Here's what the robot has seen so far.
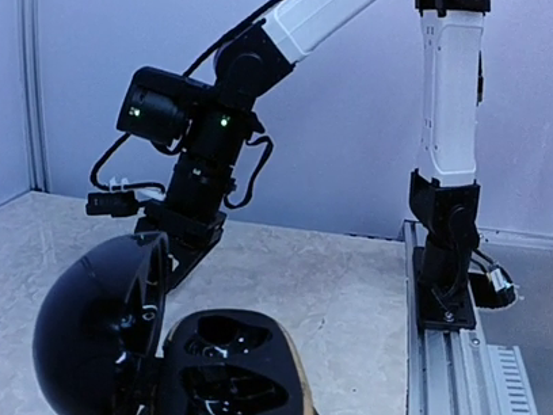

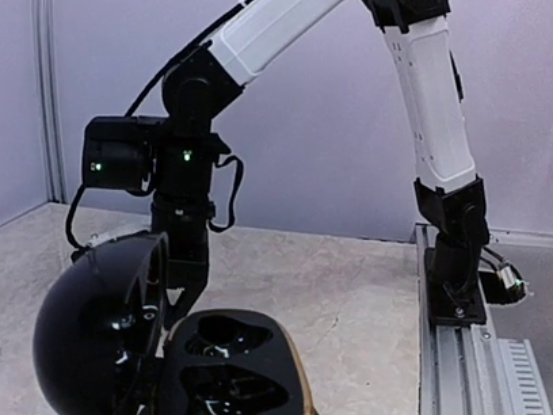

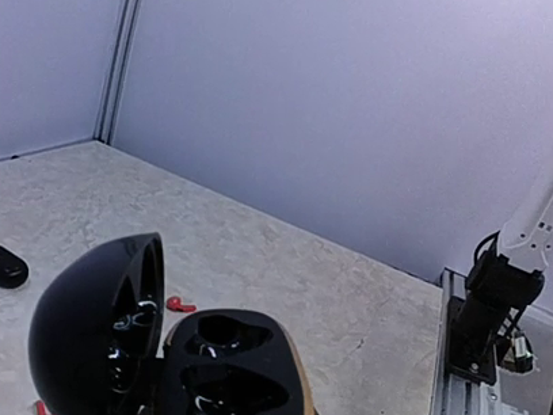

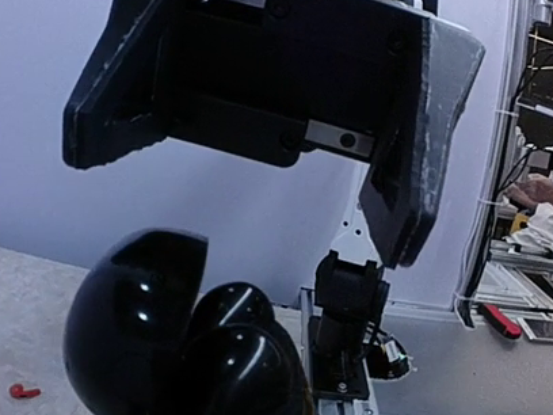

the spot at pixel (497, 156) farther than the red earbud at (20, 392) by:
332 millimetres
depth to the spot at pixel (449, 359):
652 millimetres
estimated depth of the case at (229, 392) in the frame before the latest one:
75 millimetres
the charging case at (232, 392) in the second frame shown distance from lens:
71 millimetres
